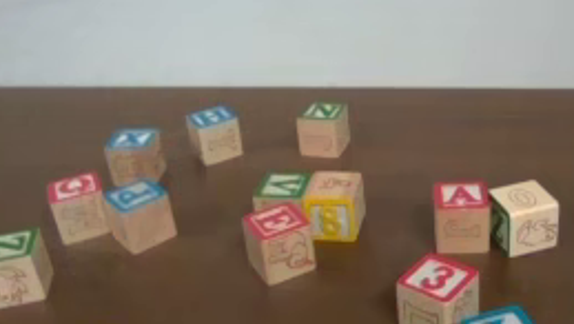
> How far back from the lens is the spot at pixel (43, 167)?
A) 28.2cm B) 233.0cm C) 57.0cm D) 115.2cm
C)
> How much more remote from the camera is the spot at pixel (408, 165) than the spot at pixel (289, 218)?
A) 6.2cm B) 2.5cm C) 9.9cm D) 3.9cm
C)
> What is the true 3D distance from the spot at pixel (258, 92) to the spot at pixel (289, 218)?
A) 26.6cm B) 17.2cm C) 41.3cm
A)
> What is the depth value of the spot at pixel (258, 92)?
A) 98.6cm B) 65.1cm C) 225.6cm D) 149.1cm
B)
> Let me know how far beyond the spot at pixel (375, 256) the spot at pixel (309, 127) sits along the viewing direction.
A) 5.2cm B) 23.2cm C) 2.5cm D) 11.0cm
D)
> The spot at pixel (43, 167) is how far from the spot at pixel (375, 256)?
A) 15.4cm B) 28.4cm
B)
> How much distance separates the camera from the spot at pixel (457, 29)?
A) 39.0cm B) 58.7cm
B)
